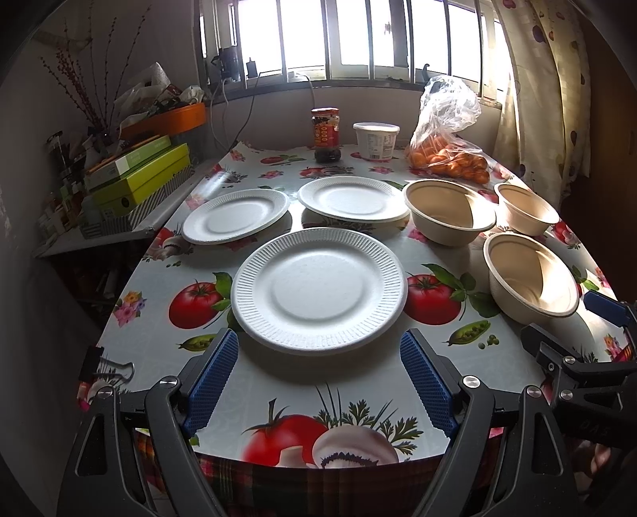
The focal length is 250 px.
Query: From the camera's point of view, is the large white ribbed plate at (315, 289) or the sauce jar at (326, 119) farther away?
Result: the sauce jar
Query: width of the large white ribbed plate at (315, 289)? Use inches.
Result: 6.8in
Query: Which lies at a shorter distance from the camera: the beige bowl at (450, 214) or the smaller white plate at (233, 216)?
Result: the beige bowl
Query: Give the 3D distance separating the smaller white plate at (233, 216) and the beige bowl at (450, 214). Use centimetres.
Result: 33.8cm
